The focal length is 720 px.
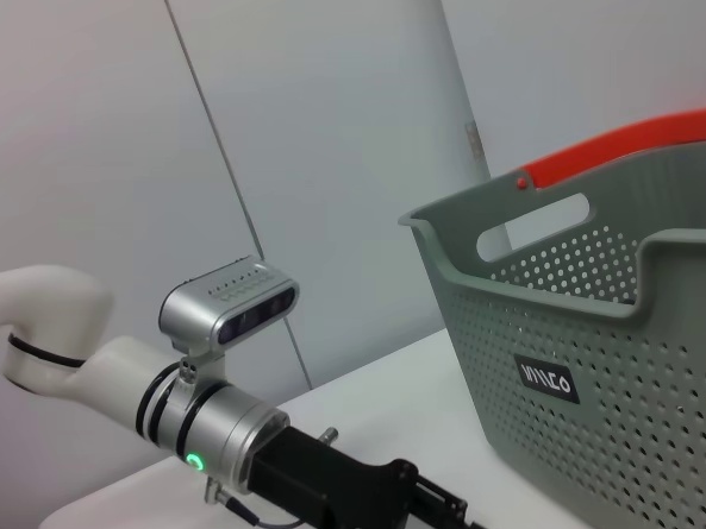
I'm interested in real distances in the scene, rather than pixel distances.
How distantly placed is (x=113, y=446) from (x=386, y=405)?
1.078 ft

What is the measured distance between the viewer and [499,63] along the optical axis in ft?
2.658

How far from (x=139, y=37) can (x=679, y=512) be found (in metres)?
0.688

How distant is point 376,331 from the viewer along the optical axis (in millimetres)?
921

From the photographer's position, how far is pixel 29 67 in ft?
2.479

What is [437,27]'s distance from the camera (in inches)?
34.94

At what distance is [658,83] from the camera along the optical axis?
0.616 m

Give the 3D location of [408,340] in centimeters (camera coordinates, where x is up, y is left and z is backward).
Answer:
(-9.9, -7.3, -93.4)

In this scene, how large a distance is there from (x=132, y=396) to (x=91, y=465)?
378mm

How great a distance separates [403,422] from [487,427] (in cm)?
14.1

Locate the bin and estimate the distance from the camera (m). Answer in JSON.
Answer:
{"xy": [600, 366], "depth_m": 0.353}

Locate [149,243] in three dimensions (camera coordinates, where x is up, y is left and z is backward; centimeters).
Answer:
(2.4, 22.9, -81.9)

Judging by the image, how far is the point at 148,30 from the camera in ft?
2.578

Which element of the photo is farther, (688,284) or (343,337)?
(343,337)

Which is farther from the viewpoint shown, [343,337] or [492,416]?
[343,337]

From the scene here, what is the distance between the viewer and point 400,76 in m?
0.883

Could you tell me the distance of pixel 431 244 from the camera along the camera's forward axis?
1.590 ft
